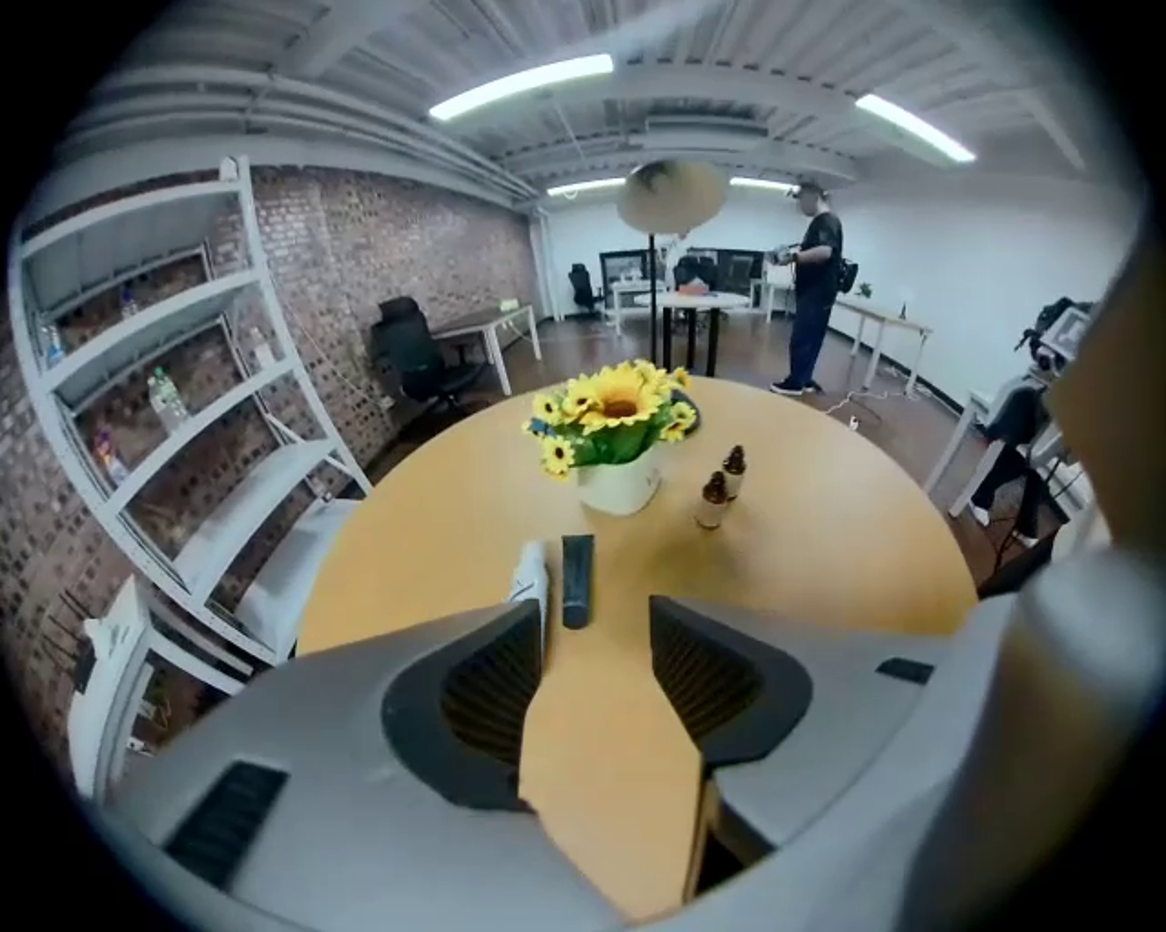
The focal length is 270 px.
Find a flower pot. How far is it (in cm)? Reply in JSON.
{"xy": [616, 490], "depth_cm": 33.9}
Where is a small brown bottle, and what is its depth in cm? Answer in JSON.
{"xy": [715, 499], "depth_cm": 29.5}
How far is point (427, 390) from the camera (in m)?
1.831
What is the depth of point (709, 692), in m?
0.072
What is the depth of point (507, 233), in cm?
372.7
